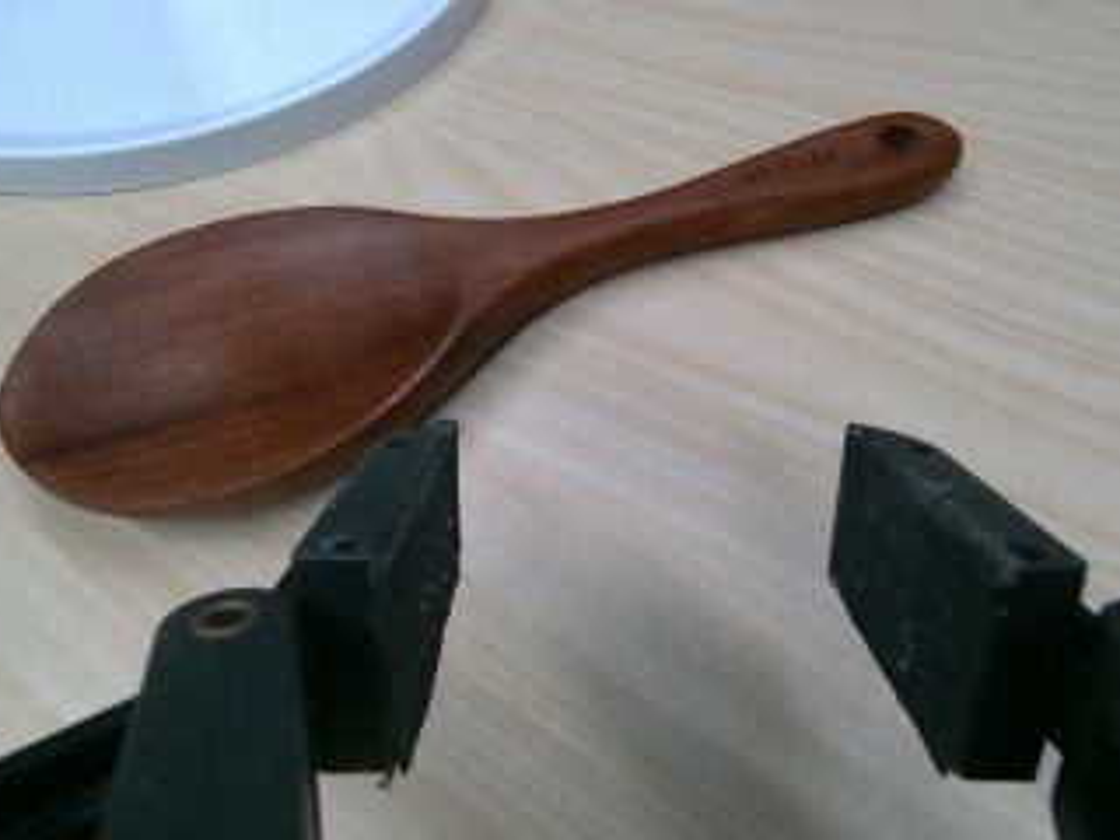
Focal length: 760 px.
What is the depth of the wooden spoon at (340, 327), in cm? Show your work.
True size ≈ 21.4 cm
Endpoints: (6, 439), (946, 126)
Size in the image = sqrt((946 - 6)^2 + (439 - 126)^2) = 991 px
Depth = focal length * true size / size in the image = 760 * 21.4 / 991 = 16.4 cm
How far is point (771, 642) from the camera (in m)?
0.127
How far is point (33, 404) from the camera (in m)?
0.148
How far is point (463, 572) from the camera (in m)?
0.136
